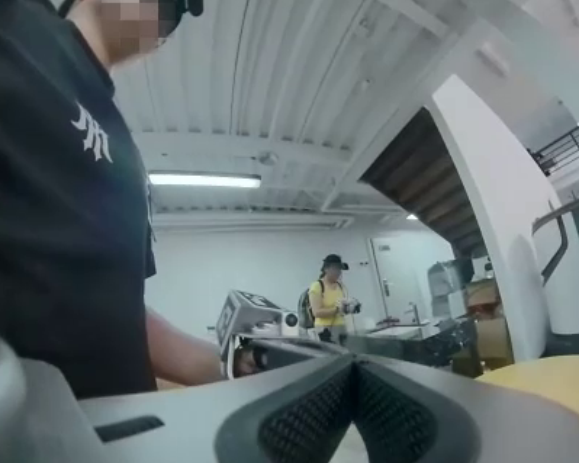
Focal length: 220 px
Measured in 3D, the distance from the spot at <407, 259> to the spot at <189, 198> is 4.09 metres.
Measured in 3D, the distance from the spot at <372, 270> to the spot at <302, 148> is 2.61 metres.
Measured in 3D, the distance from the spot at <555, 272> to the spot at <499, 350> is 0.62 metres.
